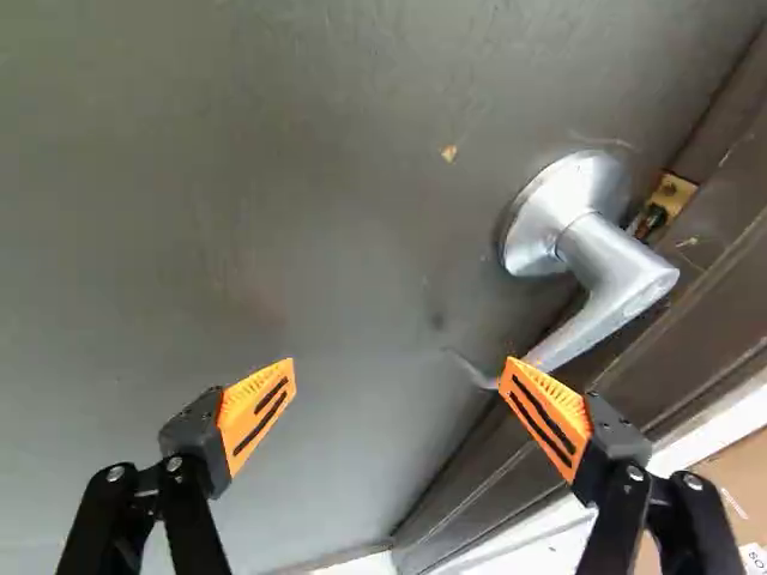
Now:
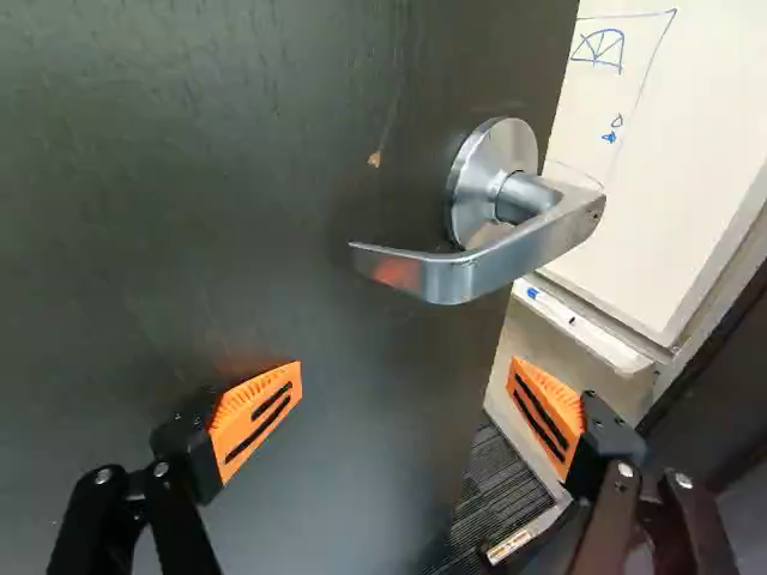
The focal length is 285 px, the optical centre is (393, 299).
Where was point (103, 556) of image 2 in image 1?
on the gripper
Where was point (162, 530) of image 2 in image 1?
on the gripper
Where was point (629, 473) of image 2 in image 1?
on the gripper
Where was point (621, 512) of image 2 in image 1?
on the gripper
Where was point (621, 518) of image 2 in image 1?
on the gripper
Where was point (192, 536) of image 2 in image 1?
on the gripper
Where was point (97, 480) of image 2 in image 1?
on the gripper
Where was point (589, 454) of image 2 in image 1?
on the gripper
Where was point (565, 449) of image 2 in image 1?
on the gripper
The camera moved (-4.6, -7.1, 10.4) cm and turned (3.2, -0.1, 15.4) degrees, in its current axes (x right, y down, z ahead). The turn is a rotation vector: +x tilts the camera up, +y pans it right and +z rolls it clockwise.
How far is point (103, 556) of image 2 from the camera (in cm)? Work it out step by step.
In image 1: it moves with the camera, so can't triangulate
Depth by eye ≈ 7.6 cm
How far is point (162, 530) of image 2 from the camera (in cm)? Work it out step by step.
In image 1: it moves with the camera, so can't triangulate
Depth by eye ≈ 8.4 cm
